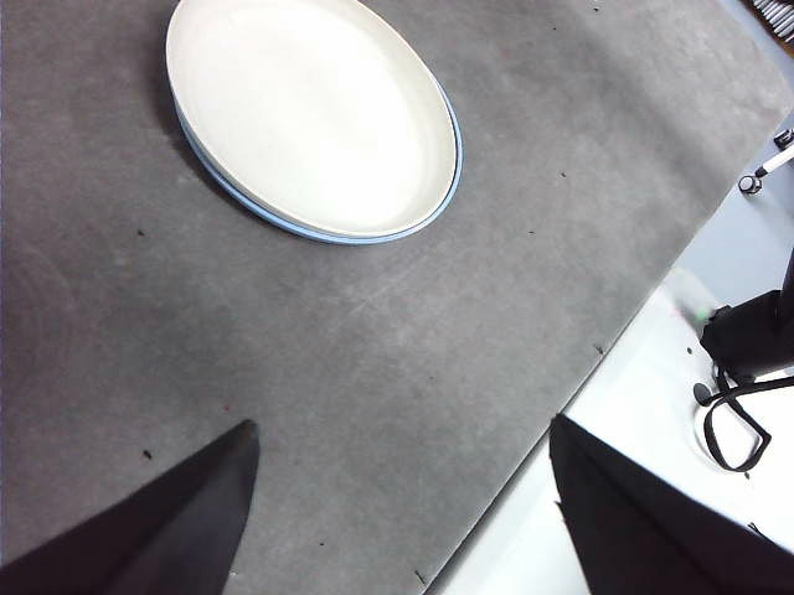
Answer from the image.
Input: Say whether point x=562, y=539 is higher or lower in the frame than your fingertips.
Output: lower
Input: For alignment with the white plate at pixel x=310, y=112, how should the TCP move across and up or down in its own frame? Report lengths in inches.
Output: left 2.7, up 2.2
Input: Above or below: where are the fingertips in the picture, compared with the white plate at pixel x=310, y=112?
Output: below
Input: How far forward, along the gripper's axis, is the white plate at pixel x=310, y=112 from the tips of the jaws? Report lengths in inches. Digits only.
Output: 12.3
